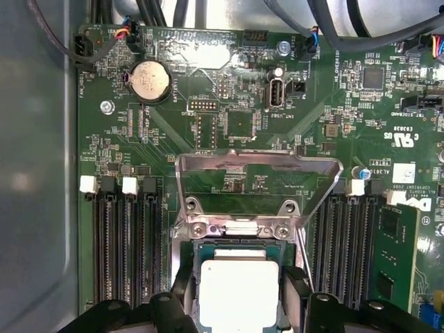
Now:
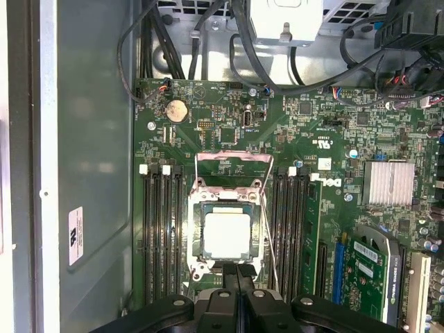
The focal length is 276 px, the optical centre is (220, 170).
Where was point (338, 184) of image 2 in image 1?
[427, 208]
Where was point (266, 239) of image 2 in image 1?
hidden
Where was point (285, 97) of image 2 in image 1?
[339, 58]
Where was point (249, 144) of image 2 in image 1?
[277, 140]
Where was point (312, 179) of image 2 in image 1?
[392, 201]
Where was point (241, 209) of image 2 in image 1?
[262, 252]
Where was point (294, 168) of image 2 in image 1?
[360, 182]
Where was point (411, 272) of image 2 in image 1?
out of view
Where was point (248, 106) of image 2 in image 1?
[278, 71]
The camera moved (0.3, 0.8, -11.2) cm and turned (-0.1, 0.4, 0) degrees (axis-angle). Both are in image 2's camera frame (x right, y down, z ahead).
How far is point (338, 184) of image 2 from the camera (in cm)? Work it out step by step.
Match in image 1: (427, 208)
Lens distortion: small
Corrected for the turn = (427, 208) rotated by (0.1, -0.4, 0) degrees = (424, 207)
Shift in x = 424 − 338 = 86 px
Pixels from centre = 424 − 220 = 204 px
Depth = (focal length × move right − pixels from centre × move ahead) ÷ shift = (276 × 0.3 − 204 × (-11.2)) ÷ 86 = (82.8 − (-2284.8)) ÷ 86 = 2367.6 ÷ 86 = 27.5 cm
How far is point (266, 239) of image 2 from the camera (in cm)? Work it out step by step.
Match in image 1: hidden, so can't triangulate
Depth by eye ≈ 27.3 cm
